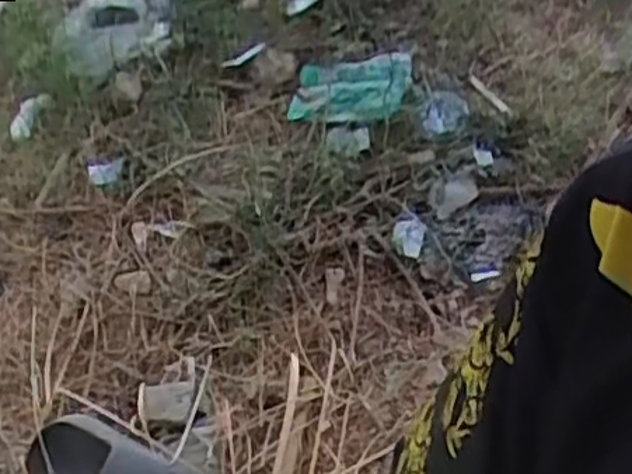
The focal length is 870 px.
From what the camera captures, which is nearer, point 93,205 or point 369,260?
point 369,260

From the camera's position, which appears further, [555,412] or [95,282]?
[95,282]

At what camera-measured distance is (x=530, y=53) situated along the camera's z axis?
1.177m

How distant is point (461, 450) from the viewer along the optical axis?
1.066ft

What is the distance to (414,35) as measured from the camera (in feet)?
3.958

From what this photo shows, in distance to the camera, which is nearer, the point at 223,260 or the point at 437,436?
the point at 437,436

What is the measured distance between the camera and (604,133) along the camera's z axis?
1.059 meters

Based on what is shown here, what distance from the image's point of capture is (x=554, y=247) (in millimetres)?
260

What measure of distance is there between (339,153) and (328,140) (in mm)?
30

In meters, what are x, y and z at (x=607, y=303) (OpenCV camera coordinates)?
(0.081, 0.018, 0.237)

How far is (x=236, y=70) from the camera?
1.179m

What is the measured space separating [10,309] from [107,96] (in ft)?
1.031

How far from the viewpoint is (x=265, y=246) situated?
104.4cm

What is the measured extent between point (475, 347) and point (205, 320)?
2.334 ft

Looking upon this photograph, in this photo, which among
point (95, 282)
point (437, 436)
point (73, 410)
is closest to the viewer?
point (437, 436)

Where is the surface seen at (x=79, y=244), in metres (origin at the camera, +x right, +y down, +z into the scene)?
(-0.302, 0.010, 1.119)

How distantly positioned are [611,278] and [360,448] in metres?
0.692

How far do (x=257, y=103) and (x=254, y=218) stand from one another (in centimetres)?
22.0

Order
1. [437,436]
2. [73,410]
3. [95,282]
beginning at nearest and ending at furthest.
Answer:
[437,436] → [73,410] → [95,282]

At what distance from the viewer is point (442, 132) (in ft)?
3.618

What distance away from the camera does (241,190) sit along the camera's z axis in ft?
3.545

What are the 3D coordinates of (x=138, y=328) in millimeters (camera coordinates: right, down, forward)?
(-213, 110, 1050)

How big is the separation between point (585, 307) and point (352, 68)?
952 millimetres
